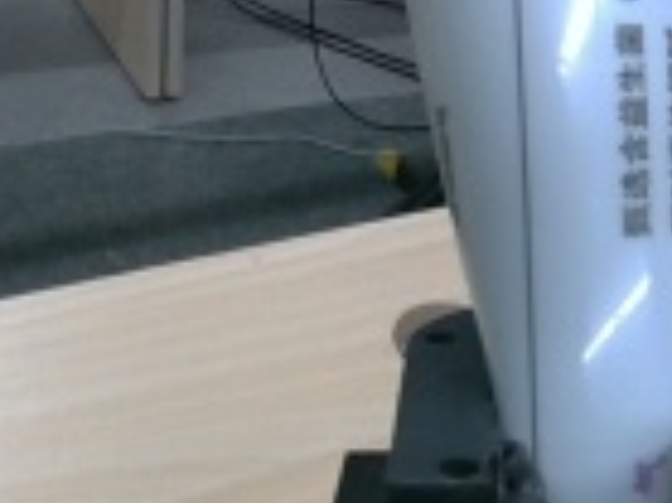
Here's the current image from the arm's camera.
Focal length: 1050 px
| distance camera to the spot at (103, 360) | 413 millimeters. |
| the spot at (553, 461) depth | 84 millimeters. |
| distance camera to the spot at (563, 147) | 80 millimeters. |
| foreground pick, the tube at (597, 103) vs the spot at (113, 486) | The tube at (597, 103). |
